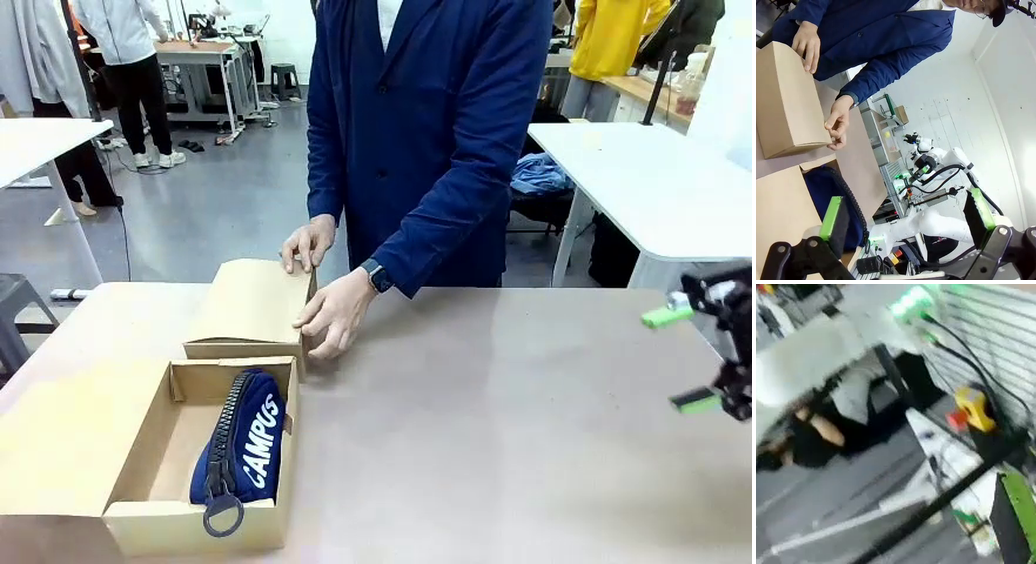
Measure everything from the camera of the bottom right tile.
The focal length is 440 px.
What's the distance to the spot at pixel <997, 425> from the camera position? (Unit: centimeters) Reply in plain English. The depth of the spot at pixel <997, 425> is 94.0 centimeters.
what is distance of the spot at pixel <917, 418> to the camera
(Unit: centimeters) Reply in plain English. The spot at pixel <917, 418> lies at roughly 115.1 centimeters from the camera.
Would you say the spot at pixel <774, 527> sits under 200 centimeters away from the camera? No.
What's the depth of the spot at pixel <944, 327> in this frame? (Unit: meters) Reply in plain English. The camera sees the spot at pixel <944, 327> at a depth of 0.823 meters.
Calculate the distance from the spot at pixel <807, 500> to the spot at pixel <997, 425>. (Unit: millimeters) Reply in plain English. The distance from the spot at pixel <807, 500> to the spot at pixel <997, 425> is 3357 millimeters.
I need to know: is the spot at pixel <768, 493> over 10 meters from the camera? No.
